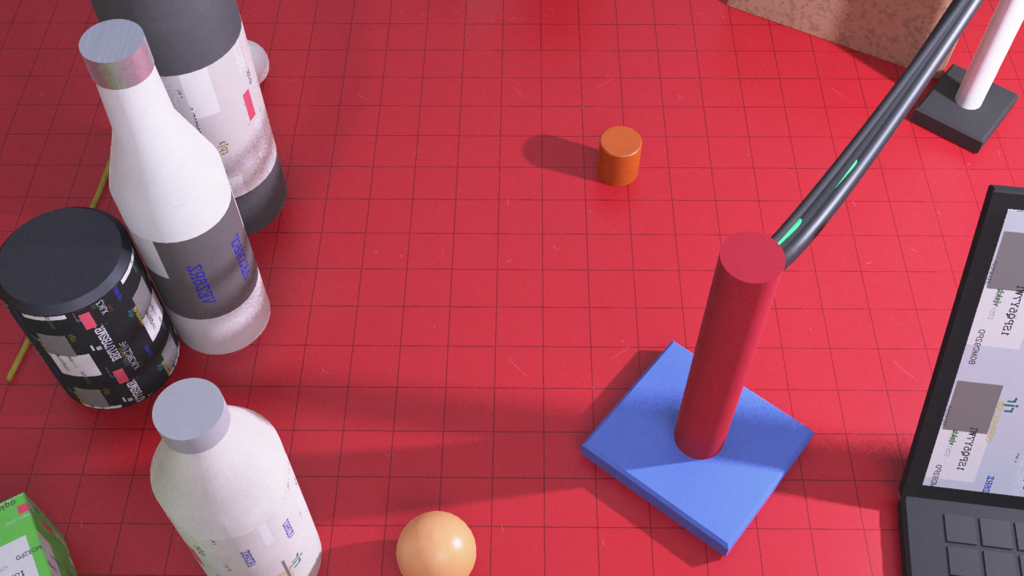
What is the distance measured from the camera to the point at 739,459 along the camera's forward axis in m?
0.613

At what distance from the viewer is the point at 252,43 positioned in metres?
0.789

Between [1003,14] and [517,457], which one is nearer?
[517,457]

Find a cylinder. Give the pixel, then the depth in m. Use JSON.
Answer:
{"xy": [619, 156], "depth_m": 0.724}

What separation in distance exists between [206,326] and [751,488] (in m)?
0.333

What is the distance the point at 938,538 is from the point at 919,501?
0.075 ft

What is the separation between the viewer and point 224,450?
46.7cm

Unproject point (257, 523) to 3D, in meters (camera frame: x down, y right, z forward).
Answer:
(0.109, -0.117, 0.496)

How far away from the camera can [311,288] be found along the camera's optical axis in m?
0.701

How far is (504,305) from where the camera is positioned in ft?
2.272

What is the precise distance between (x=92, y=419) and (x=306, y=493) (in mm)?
143

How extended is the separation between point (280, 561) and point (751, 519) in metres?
0.257

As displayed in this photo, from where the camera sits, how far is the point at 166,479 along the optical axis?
476 mm

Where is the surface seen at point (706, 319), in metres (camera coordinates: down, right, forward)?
(0.015, 0.093, 0.515)

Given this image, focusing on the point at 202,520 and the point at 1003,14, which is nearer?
the point at 202,520

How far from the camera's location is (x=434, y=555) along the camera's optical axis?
0.554 m

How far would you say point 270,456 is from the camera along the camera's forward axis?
0.491 m

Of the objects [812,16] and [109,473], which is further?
[812,16]
